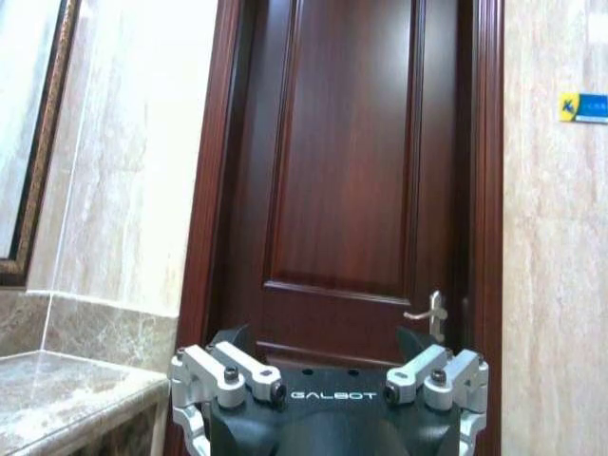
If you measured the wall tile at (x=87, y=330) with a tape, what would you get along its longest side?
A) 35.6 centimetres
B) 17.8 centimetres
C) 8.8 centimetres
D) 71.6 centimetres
A) 35.6 centimetres
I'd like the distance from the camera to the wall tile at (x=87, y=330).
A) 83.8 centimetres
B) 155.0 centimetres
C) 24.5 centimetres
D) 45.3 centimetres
A) 83.8 centimetres
